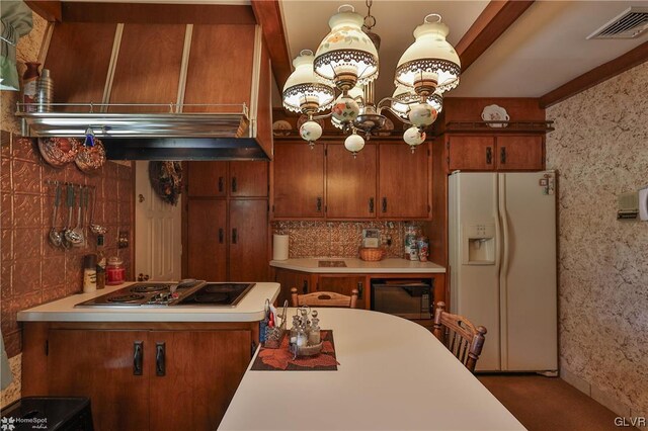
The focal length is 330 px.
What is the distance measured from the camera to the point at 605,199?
2463 millimetres

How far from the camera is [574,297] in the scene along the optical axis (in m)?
2.77

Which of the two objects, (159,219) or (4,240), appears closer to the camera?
(4,240)

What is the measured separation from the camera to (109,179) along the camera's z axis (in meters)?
2.25

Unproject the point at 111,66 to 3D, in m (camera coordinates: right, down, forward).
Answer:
(-1.15, -0.81, 1.78)

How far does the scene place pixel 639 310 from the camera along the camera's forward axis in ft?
7.26

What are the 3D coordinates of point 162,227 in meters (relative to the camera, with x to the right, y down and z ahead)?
(-1.49, 0.11, 3.05)

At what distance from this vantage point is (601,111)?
98.4 inches

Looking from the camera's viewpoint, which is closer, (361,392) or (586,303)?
(361,392)

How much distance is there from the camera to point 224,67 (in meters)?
1.81

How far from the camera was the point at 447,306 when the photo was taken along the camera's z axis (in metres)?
3.04

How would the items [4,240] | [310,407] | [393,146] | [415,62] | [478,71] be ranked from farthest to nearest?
[393,146] > [478,71] > [4,240] > [415,62] > [310,407]

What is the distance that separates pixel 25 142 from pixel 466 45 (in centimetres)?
253

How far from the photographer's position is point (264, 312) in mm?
1556

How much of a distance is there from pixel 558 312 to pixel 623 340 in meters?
0.59

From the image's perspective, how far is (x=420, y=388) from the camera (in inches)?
41.4

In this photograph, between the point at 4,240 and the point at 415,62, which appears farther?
the point at 4,240

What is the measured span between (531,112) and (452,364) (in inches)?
112

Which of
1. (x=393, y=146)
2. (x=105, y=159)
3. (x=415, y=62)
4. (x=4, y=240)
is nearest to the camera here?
(x=415, y=62)

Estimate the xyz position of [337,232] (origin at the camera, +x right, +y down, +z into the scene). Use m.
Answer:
(0.16, 0.19, 3.75)

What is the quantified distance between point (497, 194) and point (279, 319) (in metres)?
2.26

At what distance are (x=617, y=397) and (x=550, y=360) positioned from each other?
52cm

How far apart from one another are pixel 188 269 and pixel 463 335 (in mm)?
2886
